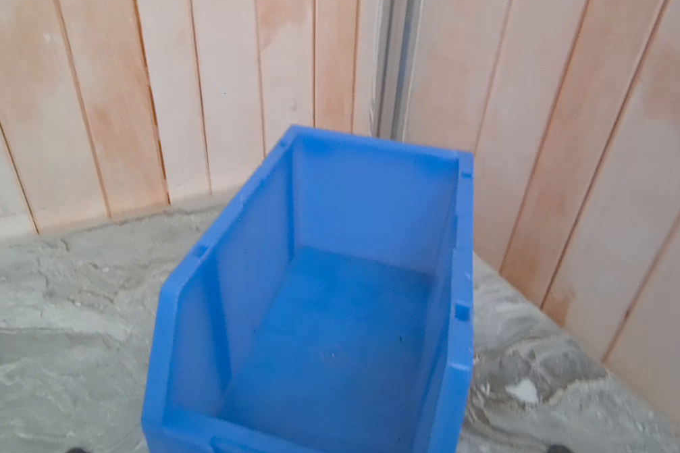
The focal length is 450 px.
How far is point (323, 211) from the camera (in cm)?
40.3
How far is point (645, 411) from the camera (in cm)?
30.2
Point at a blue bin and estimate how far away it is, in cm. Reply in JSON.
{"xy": [312, 369], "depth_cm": 32.5}
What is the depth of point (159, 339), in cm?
22.7
